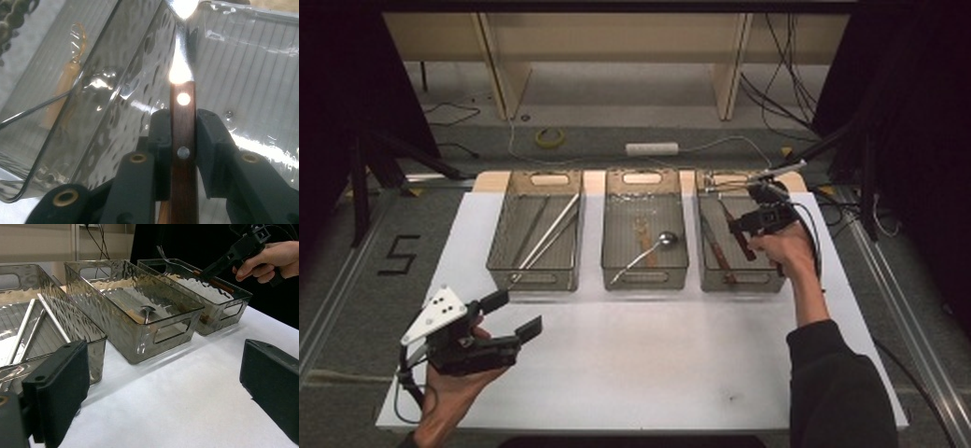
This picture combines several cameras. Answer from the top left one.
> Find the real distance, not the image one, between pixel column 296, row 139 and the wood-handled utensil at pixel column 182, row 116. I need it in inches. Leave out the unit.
5.8
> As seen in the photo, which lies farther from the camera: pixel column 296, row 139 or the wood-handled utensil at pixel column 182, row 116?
pixel column 296, row 139
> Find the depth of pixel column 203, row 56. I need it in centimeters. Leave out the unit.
21.8
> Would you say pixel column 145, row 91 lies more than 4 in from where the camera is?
yes
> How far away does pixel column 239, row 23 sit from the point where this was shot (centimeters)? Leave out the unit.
21.9
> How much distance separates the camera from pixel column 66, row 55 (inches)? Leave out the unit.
10.5
